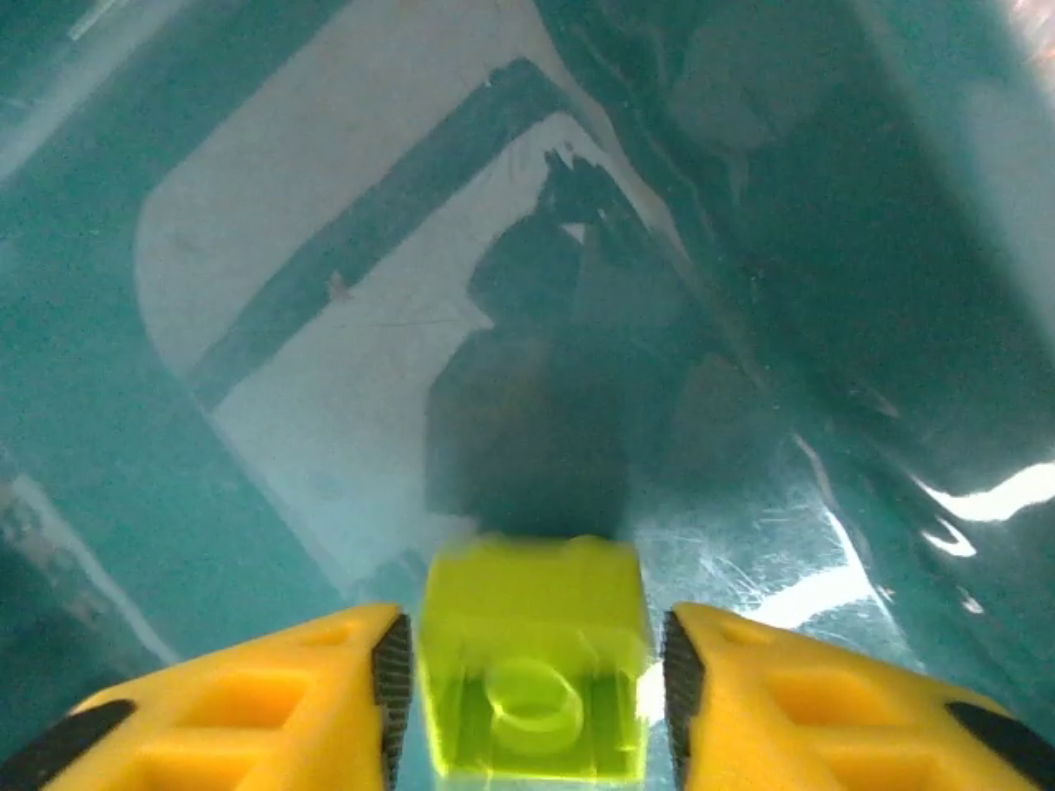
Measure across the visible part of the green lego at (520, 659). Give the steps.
Real size ≈ 3.1 cm
Opposite edges: (419, 659), (648, 659)
Size in the image = 648 − 419 = 229 px
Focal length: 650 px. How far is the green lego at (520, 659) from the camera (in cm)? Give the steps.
Depth = focal length × real size ÷ size in the image = 650 × 3.1 ÷ 229 = 8.8 cm
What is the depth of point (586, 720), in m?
0.088
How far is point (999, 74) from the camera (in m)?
0.083
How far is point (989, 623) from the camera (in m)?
0.101
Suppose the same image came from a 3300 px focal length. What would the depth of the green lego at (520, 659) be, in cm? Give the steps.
Depth = focal length × real size ÷ size in the image = 3300 × 3.1 ÷ 229 = 44.7 cm
